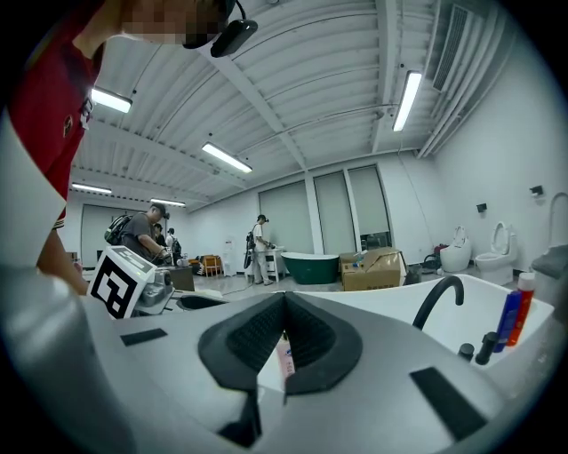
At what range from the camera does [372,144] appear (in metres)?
2.48

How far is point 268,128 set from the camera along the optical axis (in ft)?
6.96

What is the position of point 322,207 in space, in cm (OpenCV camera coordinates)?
(103.5, -53.0, 353.6)

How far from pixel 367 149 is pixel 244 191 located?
389.1 centimetres

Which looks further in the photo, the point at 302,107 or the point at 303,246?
the point at 303,246

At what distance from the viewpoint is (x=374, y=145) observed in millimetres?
2371

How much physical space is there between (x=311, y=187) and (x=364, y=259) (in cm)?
232.2

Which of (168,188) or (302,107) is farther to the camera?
(168,188)

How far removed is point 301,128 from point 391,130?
1.99 meters

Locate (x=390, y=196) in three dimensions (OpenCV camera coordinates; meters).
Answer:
(2.543, -0.718, 2.669)

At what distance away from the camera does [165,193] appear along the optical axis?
136.14 inches

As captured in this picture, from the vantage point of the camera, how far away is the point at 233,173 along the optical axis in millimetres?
3564

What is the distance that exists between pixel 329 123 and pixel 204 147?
2.29 metres

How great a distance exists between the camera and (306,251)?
361.4cm

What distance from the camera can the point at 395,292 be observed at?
2.262 feet

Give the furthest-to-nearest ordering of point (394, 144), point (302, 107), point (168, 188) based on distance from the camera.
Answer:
point (168, 188), point (394, 144), point (302, 107)

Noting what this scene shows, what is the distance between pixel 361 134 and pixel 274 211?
119.79 inches

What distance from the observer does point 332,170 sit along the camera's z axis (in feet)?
10.96

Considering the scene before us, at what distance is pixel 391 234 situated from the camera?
2.70m

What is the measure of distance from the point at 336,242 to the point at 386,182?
6.426ft

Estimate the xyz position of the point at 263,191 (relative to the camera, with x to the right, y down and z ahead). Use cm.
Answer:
(-66.4, -115.5, 424.6)

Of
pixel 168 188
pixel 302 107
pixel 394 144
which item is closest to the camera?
pixel 302 107

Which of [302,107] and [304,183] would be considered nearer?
[302,107]
